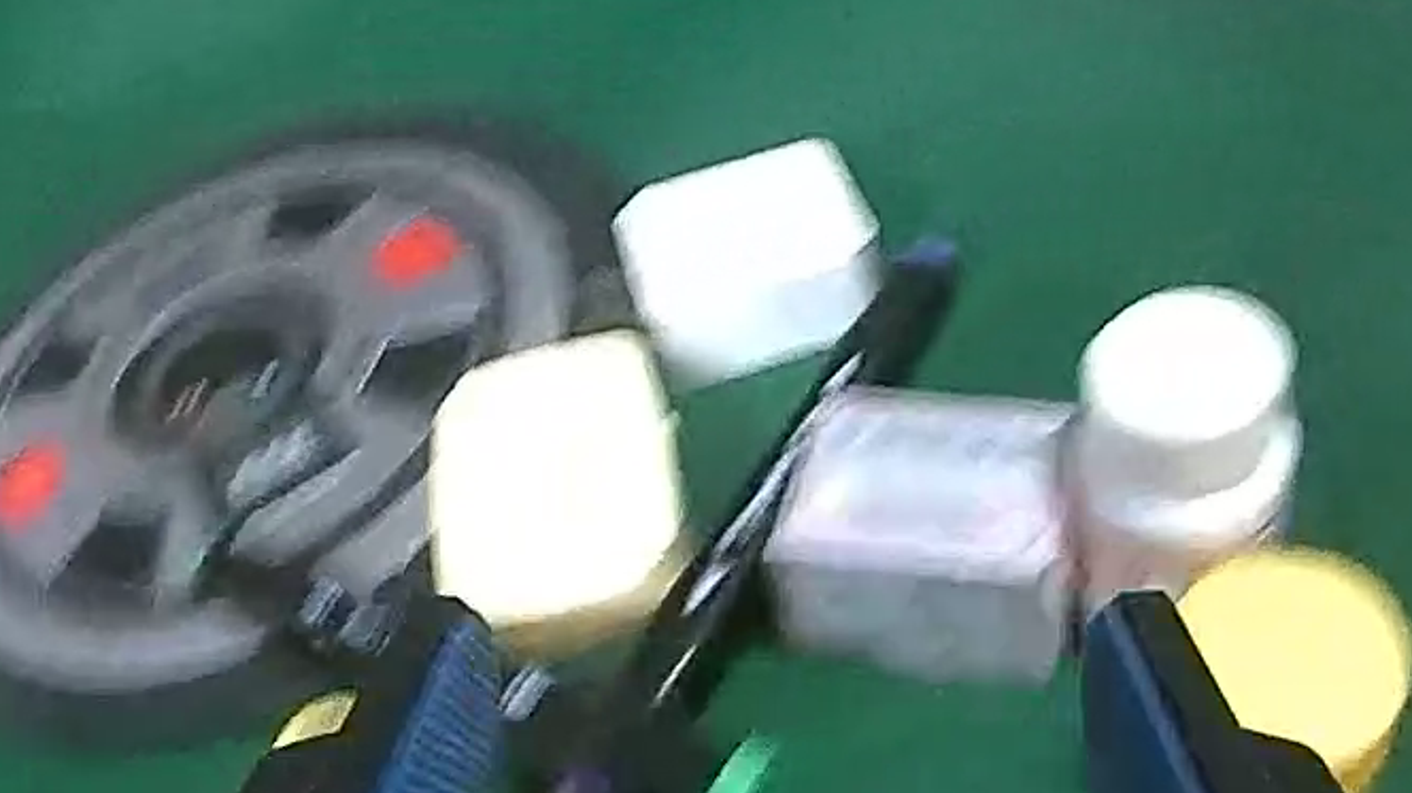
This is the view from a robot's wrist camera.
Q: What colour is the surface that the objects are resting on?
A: The objects are resting on a green surface.
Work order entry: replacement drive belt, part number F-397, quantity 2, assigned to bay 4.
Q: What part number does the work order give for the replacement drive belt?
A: F-397
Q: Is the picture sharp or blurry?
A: The picture is blurry, with soft and smeared edges on many of the objects.
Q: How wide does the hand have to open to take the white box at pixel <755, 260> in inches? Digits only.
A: 2.2
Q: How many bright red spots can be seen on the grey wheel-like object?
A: Two bright red spots can be seen on it.
